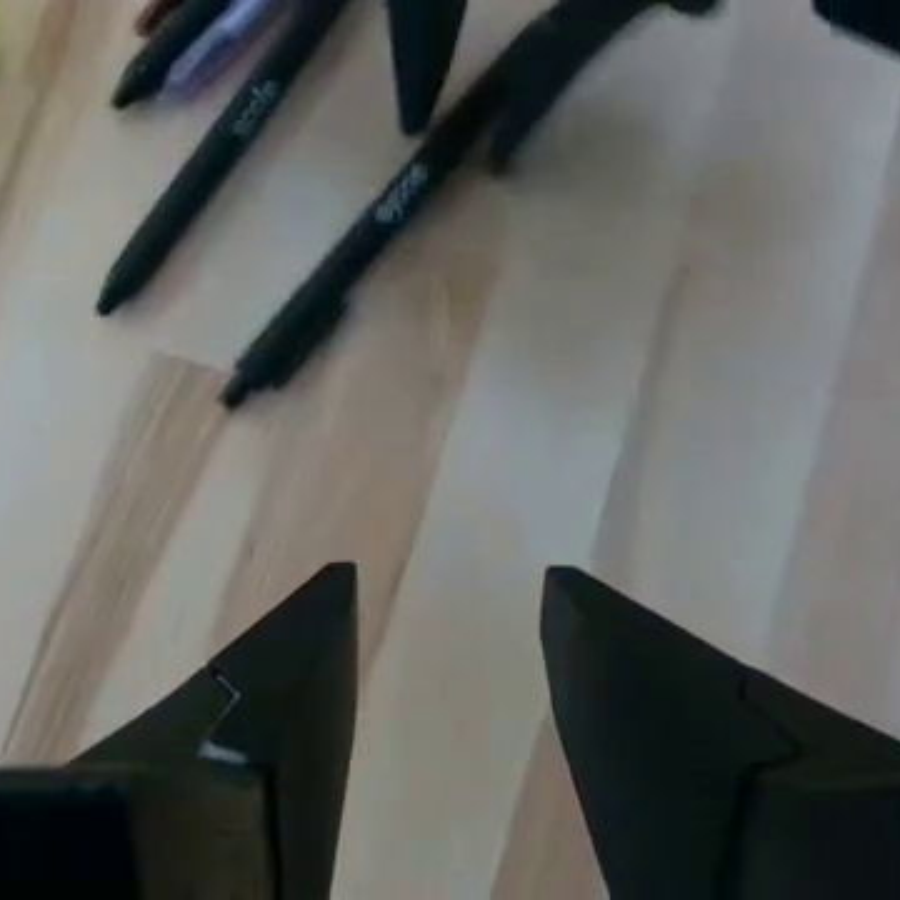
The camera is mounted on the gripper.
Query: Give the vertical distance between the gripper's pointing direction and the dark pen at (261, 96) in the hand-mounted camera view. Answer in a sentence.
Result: Seen from the wrist camera, the dark pen at (261, 96) sits off the gripper axis vertically, at 2.9 inches up.
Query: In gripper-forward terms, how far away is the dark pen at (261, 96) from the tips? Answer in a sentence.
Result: Counting only the direction the gripper points, the dark pen at (261, 96) is ahead of the jaw tips by 6.0 inches.
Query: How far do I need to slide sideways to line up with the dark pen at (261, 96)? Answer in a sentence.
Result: The lateral move that lines the hand up with the dark pen at (261, 96) is 1.7 inches to the left.
